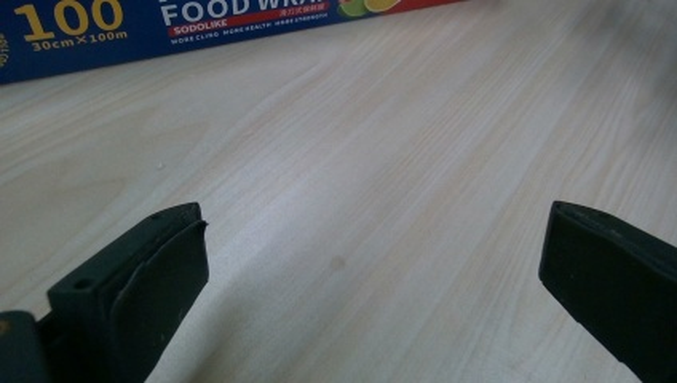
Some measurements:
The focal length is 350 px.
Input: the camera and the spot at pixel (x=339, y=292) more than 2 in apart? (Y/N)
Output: Y
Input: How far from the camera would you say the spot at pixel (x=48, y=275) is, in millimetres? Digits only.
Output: 120
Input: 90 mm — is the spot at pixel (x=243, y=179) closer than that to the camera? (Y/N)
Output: N
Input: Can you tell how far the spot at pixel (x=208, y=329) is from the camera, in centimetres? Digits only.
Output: 12.3
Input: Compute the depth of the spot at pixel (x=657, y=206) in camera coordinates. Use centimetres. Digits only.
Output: 19.7
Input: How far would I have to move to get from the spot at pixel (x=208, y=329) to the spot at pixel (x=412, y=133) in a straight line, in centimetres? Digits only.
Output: 12.9
